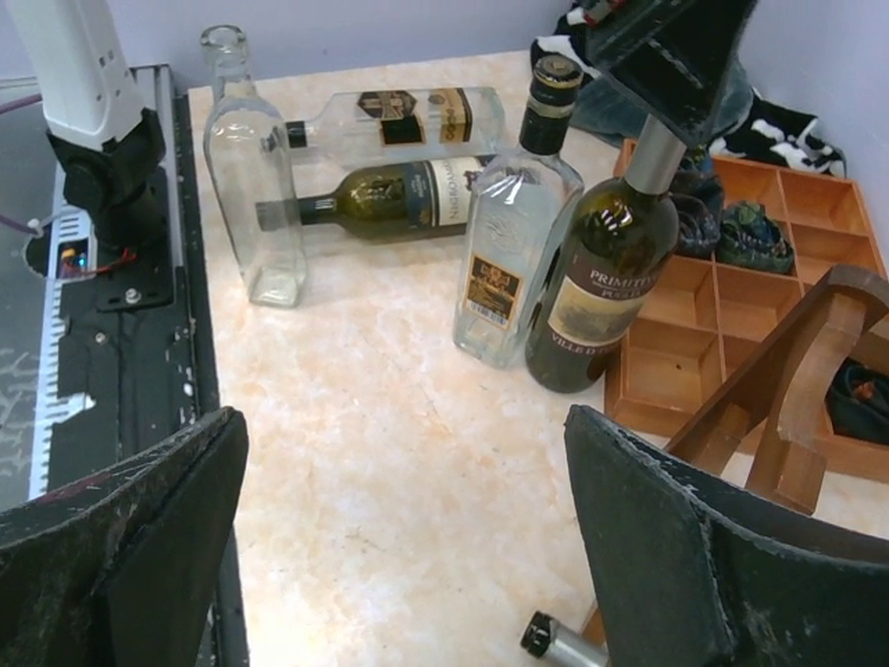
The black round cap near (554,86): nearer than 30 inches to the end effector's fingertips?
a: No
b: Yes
b: Yes
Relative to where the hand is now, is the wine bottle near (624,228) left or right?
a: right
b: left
a: right
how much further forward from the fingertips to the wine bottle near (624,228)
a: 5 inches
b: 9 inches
b: 9 inches
